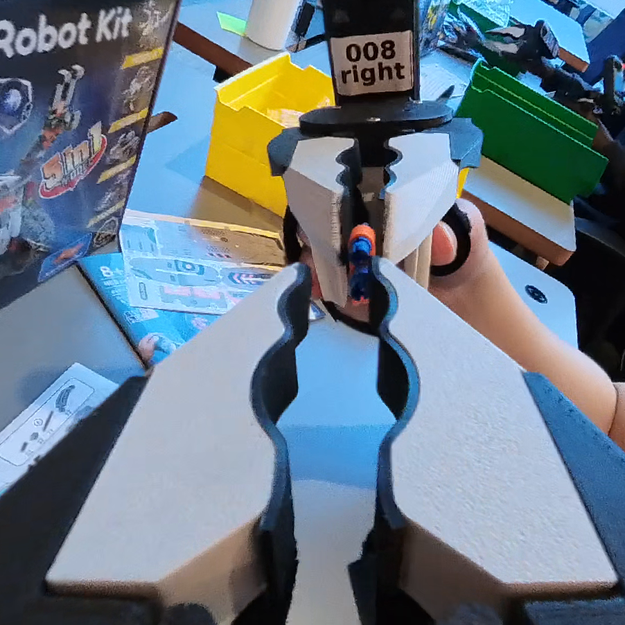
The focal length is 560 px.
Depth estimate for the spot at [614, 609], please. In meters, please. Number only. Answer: 0.06
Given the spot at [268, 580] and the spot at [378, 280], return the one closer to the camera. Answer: spot at [268, 580]
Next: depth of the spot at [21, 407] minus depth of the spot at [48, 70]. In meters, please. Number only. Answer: 0.06
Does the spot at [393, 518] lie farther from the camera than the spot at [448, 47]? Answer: no
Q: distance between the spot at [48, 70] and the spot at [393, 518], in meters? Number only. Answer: 0.32
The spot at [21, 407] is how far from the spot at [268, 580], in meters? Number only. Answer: 0.34
